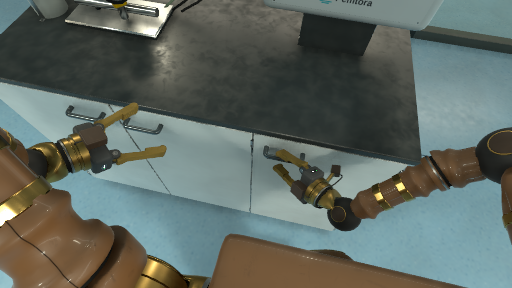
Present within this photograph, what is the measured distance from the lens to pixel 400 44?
86.6 cm

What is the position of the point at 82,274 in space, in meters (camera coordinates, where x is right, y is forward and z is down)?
(-0.145, 0.231, 0.109)

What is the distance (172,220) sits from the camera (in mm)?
1386

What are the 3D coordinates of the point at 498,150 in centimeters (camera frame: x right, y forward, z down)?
(36.4, 41.4, 1.0)

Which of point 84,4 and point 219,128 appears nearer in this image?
point 219,128

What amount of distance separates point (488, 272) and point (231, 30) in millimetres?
1580

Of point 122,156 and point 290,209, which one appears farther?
point 290,209

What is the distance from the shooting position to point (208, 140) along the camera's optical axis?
80.0 cm

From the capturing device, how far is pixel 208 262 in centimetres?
129.3

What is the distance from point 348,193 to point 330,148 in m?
0.281

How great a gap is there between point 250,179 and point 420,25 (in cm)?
66.8

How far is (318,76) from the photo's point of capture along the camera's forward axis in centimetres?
78.8

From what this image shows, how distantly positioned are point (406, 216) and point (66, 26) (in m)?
1.659

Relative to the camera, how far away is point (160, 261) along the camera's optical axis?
31.2 cm

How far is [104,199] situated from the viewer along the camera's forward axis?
1.430 m

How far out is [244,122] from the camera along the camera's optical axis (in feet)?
2.302

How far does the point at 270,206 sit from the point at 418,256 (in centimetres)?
78.5

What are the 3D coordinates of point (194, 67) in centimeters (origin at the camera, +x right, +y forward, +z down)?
(-17.6, 79.3, -21.9)

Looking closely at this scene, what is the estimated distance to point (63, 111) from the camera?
2.772 feet

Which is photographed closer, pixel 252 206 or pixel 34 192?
pixel 34 192

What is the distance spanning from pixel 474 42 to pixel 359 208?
2.245 m

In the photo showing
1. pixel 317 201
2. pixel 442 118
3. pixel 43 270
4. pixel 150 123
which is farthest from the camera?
pixel 442 118

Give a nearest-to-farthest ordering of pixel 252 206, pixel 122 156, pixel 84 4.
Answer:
pixel 122 156
pixel 84 4
pixel 252 206
